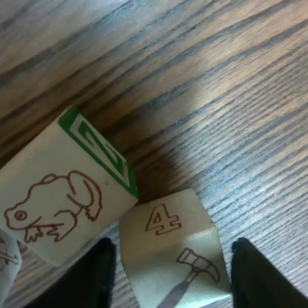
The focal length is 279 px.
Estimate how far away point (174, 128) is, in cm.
10.2
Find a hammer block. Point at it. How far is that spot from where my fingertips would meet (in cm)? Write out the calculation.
Where the fingertips would meet: pixel (166, 253), depth ~ 9.5 cm
Hammer block: pixel (173, 244), depth ~ 8.3 cm
Ahead = object depth - fingertip depth = 8.3 - 9.5 = -1.2 cm
Right of the fingertips ~ 0.2 cm
Down from the fingertips ~ -0.7 cm
Straight-line distance = sqrt(ahead**2 + right**2 + down**2) = sqrt((-1.2)**2 + 0.2**2 + (-0.7)**2) = 1.4 cm
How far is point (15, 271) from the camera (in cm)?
10.1
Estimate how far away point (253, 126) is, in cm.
10.8
